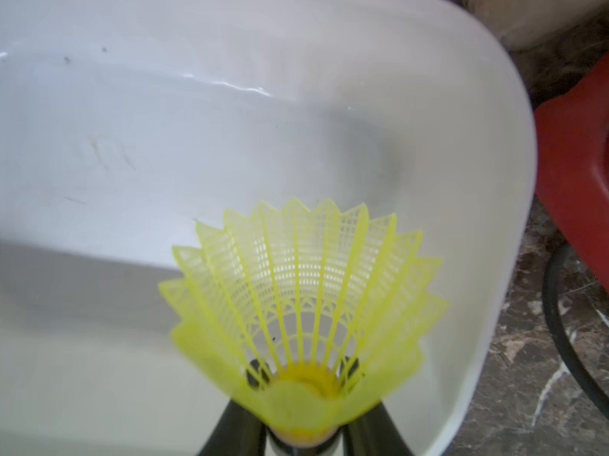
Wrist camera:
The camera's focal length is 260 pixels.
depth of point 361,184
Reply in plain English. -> From the viewpoint of this photo, point 361,184 is 13.7 cm away.
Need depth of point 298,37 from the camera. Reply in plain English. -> From where the picture was taken, point 298,37 is about 8.5 cm away.
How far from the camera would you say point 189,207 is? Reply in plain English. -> The camera is separated from point 189,207 by 13.7 cm.
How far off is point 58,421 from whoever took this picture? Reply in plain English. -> The z-distance from the camera to point 58,421 is 10.5 cm.
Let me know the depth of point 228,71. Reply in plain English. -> The camera is separated from point 228,71 by 11.5 cm.
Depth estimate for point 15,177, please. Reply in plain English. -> In this image, the depth of point 15,177 is roughly 13.1 cm.
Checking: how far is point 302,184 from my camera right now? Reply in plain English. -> From the viewpoint of this photo, point 302,184 is 13.6 cm away.
